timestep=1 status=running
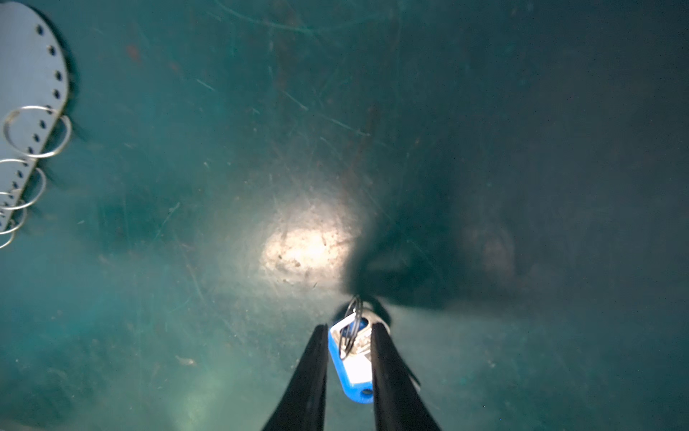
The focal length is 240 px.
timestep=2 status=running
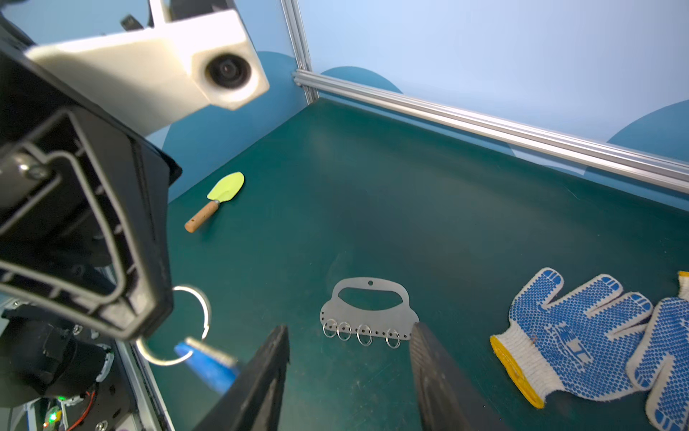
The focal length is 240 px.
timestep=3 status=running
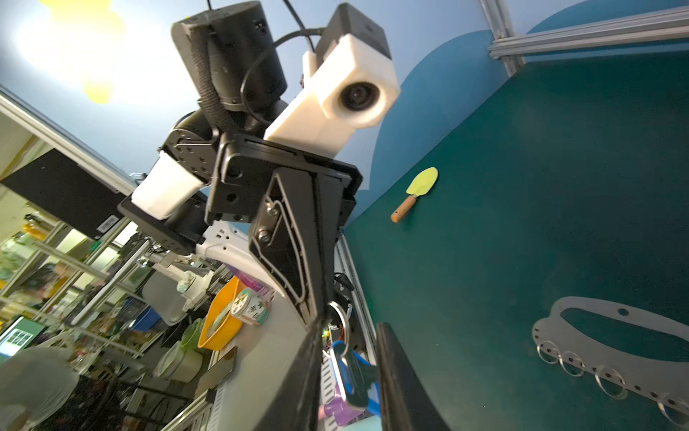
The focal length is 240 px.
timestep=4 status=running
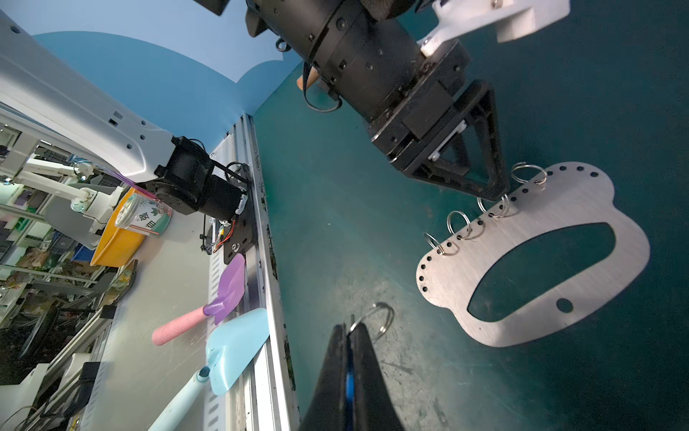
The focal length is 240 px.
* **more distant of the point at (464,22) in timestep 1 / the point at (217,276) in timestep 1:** The point at (217,276) in timestep 1.
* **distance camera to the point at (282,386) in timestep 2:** 89 millimetres.
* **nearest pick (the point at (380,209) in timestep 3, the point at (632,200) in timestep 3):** The point at (632,200) in timestep 3.
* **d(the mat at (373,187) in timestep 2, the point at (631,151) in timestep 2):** 429 millimetres.
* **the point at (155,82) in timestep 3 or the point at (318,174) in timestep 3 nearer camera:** The point at (318,174) in timestep 3.
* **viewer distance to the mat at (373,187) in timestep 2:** 547 millimetres.
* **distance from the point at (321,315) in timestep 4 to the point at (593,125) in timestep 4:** 280 millimetres.
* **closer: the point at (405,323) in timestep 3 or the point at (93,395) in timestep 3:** The point at (405,323) in timestep 3.
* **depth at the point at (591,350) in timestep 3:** 276 millimetres.
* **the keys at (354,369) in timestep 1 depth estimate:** 111 millimetres.
